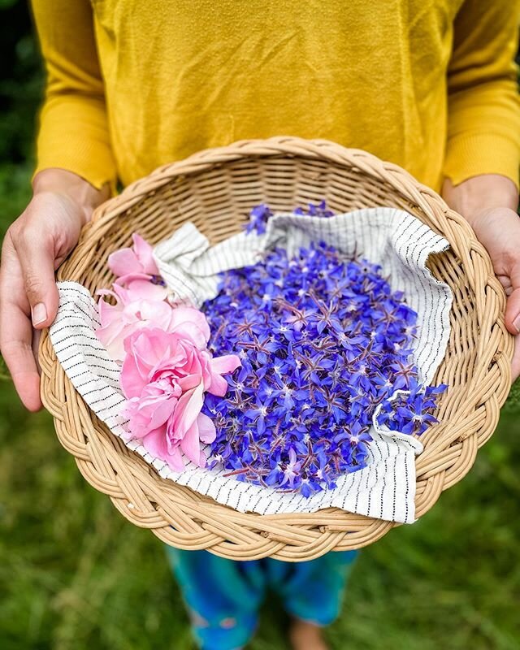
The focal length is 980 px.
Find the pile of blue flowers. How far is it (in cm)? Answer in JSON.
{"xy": [309, 366], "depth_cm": 69.9}
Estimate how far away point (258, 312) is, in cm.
74.0
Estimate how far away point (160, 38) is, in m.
0.686
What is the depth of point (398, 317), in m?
0.743
